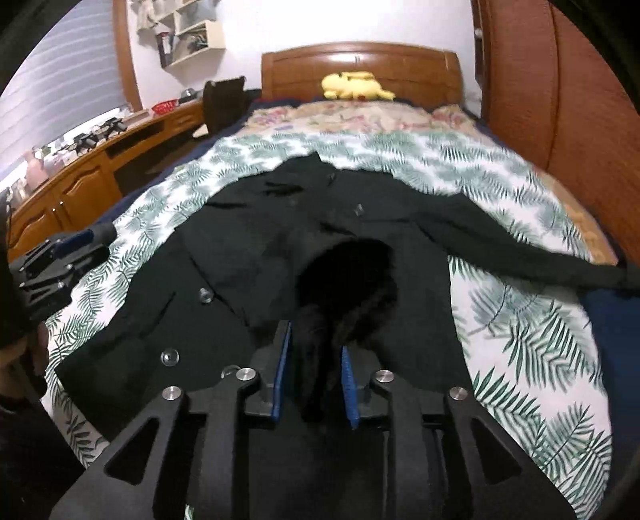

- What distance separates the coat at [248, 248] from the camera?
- About 36.7 centimeters.
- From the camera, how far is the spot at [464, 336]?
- About 23.1 centimeters.
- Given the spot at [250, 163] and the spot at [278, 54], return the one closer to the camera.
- The spot at [250, 163].
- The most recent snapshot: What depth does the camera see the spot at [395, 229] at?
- About 36.2 centimeters.
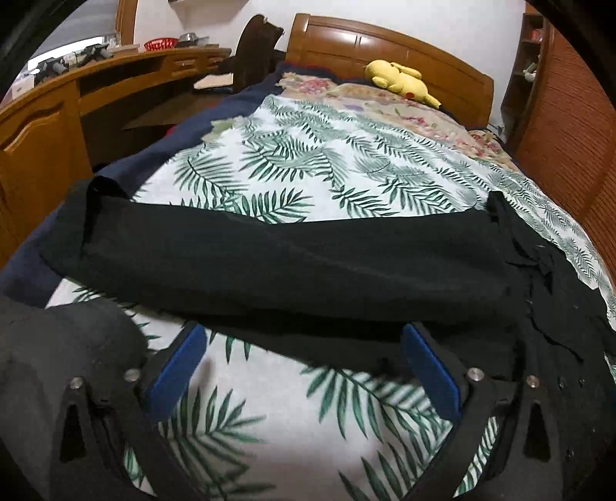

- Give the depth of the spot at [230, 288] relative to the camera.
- About 13.0 centimeters.
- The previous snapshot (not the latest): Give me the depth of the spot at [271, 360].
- About 8.4 centimeters.
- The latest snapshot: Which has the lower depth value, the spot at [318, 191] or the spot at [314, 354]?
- The spot at [314, 354].
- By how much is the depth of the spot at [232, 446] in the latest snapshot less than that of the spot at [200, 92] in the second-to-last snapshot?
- 159.4 centimeters.
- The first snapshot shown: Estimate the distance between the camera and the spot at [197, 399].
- About 6.5 centimeters.
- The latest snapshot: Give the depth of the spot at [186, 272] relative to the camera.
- About 13.5 centimeters.
